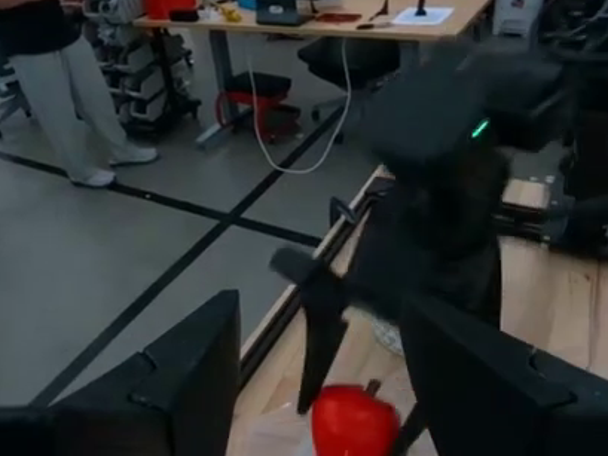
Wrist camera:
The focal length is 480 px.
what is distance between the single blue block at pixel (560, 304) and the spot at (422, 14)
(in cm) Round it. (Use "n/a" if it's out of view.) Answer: n/a
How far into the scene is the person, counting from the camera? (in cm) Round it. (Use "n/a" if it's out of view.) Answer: About 232 cm
